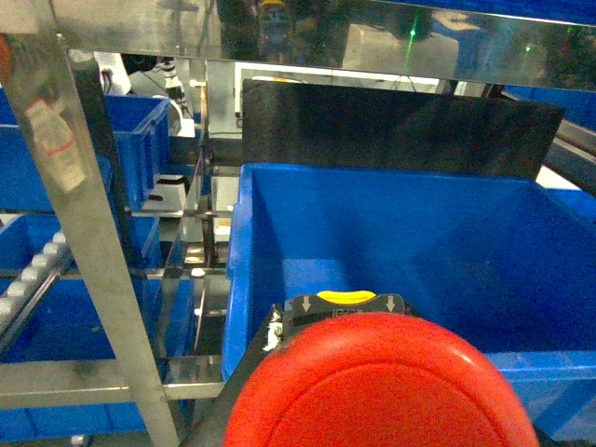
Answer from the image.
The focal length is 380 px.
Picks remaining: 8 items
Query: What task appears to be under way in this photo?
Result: Possibly picking from a bin
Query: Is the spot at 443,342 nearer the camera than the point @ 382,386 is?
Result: No.
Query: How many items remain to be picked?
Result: There are 8 items remaining to be picked.
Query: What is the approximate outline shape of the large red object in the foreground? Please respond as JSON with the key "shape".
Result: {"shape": "round"}
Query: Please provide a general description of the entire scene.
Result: The photo shows a metal rack holding several blue bins in what appears to be an indoor work area. A large open blue bin is near the center, with a dark panel behind it. A rounded red object fills much of the lower foreground, with black and yellow parts just beyond it.
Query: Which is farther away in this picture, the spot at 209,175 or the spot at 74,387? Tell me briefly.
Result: The spot at 209,175 is further away.
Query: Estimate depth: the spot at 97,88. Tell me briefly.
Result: Looks like 9.0 inches.
